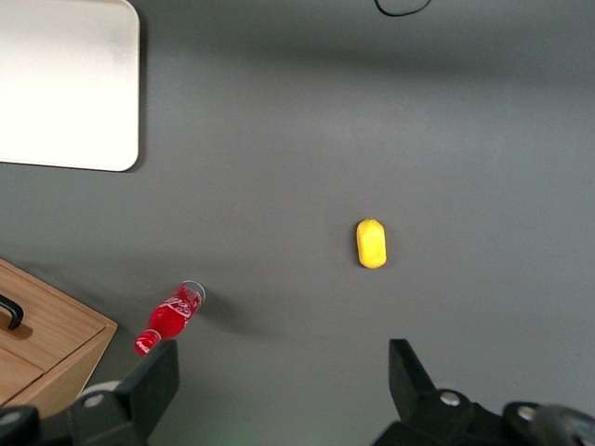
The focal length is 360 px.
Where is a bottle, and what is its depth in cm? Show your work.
Position in the image: (168, 320)
Opposite edges: (157, 307), (180, 330)
Span in pixels = sqrt((180 - 157)^2 + (330 - 307)^2) = 33 px
Physical span ≈ 4.8 cm
Distance = focal length * physical span / span in pixels = 360 * 4.8 / 33 = 52.4 cm
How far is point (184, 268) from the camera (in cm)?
63.2
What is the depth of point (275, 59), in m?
0.572
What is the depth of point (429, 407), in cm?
9.2
